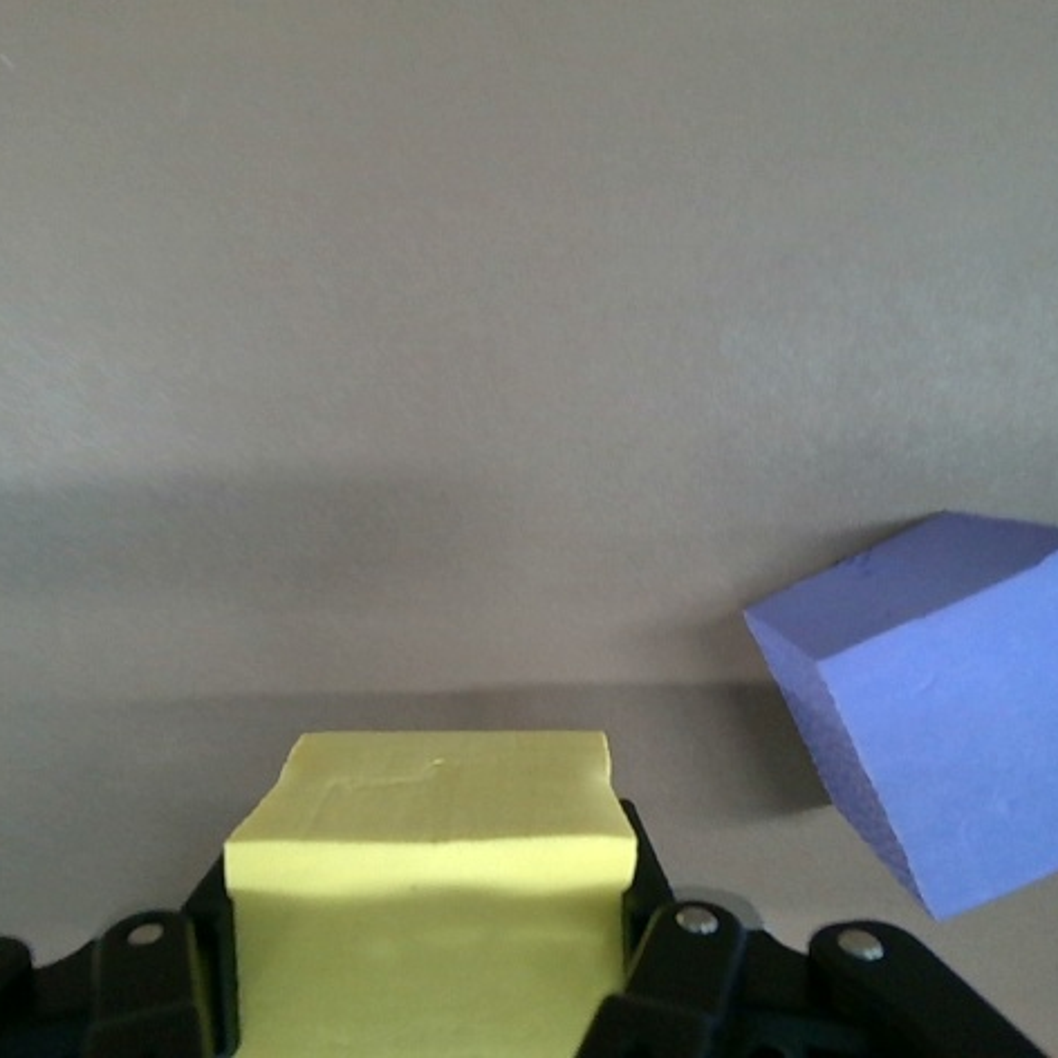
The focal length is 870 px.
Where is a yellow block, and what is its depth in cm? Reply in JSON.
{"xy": [429, 879], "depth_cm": 12.5}
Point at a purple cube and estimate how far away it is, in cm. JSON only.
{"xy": [967, 671], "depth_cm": 17.0}
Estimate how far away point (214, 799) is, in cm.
23.5
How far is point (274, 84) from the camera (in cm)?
22.1
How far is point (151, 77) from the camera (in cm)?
22.2
